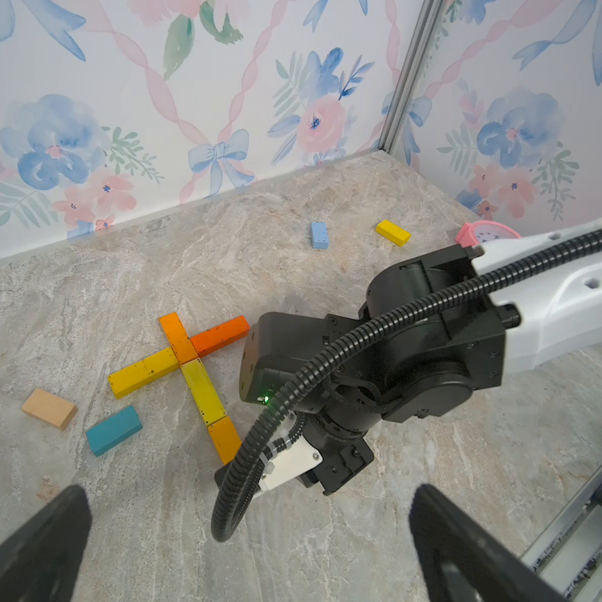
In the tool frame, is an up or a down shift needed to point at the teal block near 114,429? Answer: down
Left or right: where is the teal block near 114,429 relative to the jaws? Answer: left
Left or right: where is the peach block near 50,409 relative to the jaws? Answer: left
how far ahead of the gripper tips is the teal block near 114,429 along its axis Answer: 23.7 centimeters
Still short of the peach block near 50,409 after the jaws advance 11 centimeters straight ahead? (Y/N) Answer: Y
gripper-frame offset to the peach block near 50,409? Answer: left 24.9 centimeters; down 20.7 centimeters; forward 25.5 centimeters
